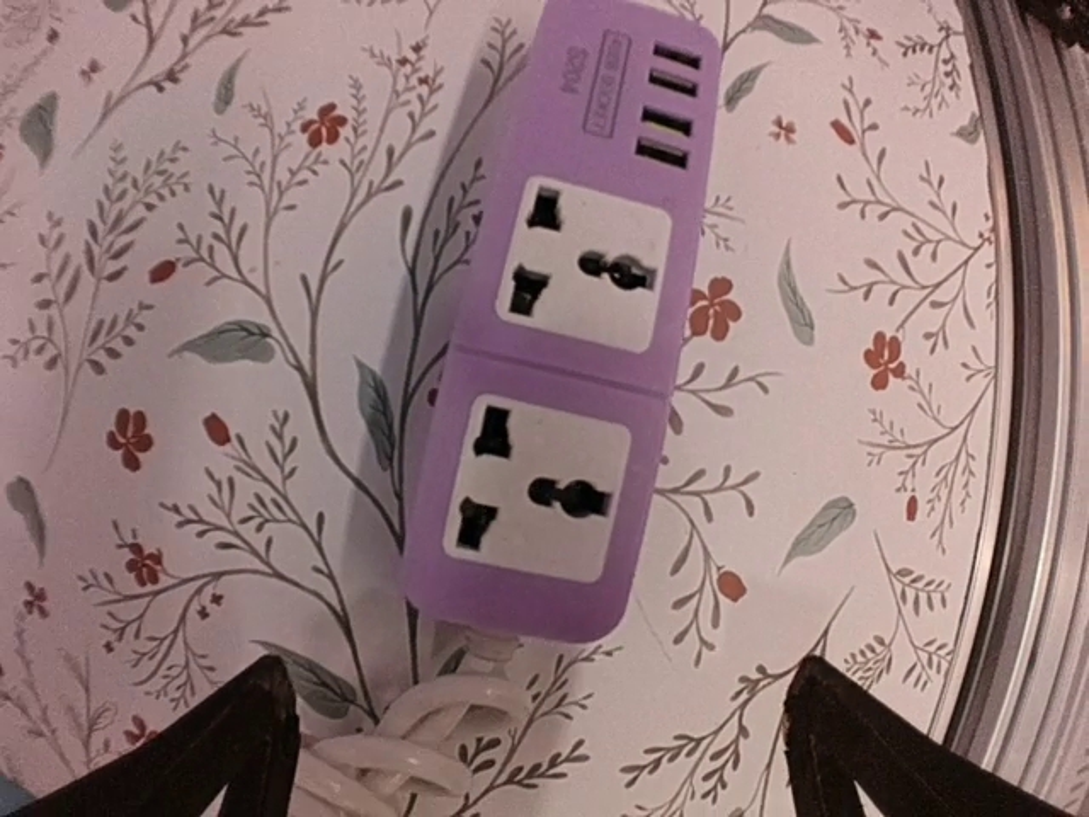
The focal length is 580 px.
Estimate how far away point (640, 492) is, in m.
0.119
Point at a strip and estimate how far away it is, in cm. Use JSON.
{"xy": [545, 341], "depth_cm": 11.9}
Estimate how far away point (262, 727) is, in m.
0.079
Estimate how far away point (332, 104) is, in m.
0.148
